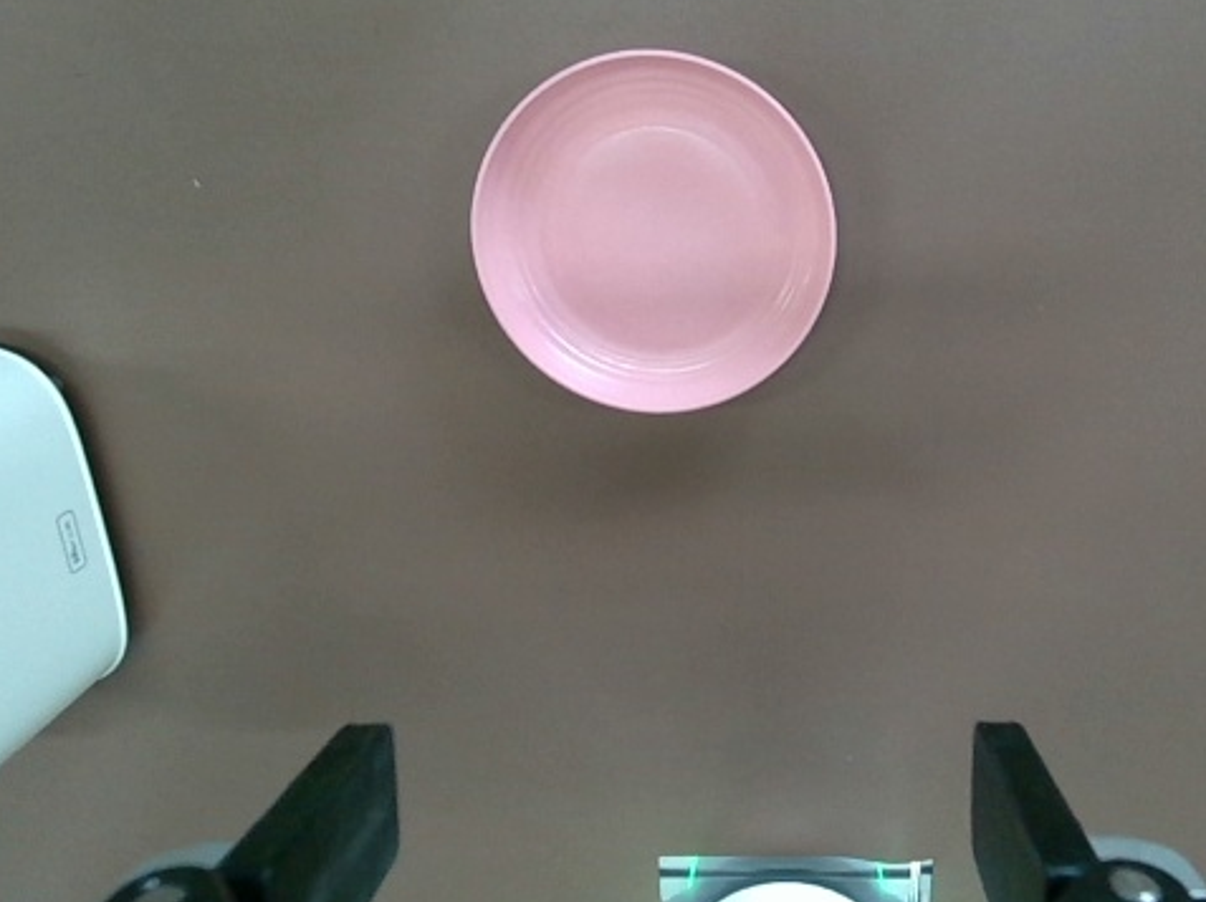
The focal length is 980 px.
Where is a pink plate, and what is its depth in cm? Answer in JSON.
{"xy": [653, 218], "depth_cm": 55.3}
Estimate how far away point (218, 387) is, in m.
0.590
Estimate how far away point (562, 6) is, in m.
0.522
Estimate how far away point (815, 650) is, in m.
0.635
